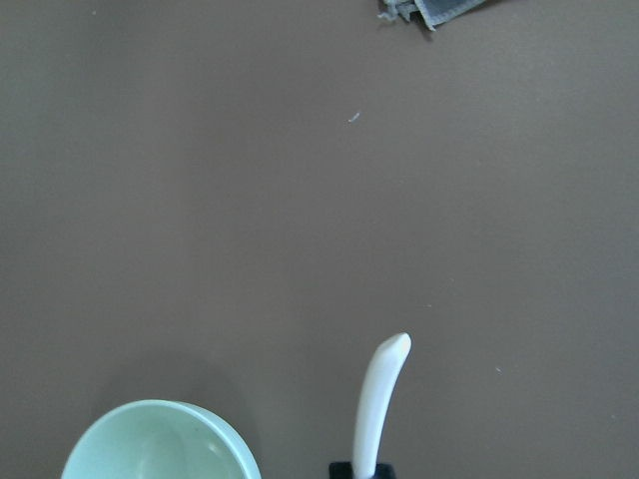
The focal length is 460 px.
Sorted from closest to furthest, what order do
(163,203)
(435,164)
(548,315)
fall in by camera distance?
(548,315) → (435,164) → (163,203)

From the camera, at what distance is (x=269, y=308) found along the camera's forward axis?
0.33 m

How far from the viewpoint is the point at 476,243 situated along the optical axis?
1.005 ft

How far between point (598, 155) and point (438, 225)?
0.11 meters

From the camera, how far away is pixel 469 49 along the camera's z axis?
1.077 feet

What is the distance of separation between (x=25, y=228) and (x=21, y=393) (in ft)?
0.45

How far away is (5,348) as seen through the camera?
38.0 centimetres

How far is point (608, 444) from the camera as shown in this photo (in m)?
0.27

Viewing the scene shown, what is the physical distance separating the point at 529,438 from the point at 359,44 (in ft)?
0.96

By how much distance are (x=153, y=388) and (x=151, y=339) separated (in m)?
0.04

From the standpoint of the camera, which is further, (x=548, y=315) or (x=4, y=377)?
(x=4, y=377)

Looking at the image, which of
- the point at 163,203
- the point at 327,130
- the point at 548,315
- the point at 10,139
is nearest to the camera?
the point at 548,315

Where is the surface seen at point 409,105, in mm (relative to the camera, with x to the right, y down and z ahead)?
(64, -95, 332)

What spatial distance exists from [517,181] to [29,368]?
39.8 cm

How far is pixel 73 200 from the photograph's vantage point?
38.7cm

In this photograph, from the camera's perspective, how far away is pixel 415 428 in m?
0.30

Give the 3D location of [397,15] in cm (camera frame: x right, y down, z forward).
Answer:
(5.8, -16.7, 34.5)

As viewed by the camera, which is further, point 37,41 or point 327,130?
point 37,41

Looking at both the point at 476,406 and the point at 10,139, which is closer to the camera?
the point at 476,406

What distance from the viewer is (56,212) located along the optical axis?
0.39 meters

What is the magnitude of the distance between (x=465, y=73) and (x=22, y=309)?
396 millimetres

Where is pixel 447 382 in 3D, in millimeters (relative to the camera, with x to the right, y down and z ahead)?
(82, 93, 297)

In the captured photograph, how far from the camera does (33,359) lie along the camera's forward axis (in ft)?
1.22
